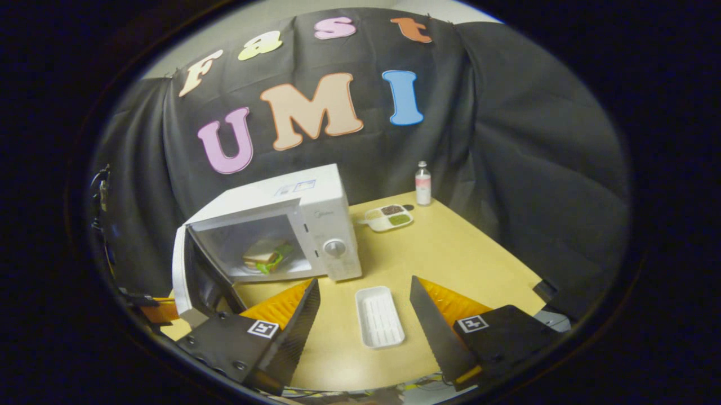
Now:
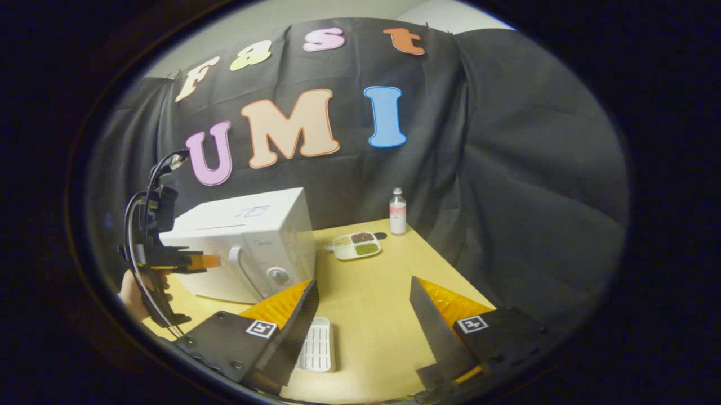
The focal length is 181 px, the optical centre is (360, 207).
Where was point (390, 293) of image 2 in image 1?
[432, 256]
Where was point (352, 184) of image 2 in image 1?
[377, 160]
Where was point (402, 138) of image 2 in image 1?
[420, 117]
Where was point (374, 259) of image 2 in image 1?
[408, 228]
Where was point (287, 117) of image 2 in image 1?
[310, 99]
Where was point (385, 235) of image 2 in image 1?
[412, 206]
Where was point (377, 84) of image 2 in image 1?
[394, 68]
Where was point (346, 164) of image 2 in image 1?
[370, 142]
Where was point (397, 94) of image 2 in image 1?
[413, 77]
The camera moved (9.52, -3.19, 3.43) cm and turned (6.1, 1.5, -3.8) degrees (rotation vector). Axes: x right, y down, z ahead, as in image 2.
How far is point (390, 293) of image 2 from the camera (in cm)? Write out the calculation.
Same point in image 1: (432, 256)
Lens distortion: too large to triangulate
Depth: about 38.4 cm
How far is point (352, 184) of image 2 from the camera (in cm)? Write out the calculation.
Same point in image 1: (377, 160)
Lens distortion: too large to triangulate
Depth: about 71.8 cm
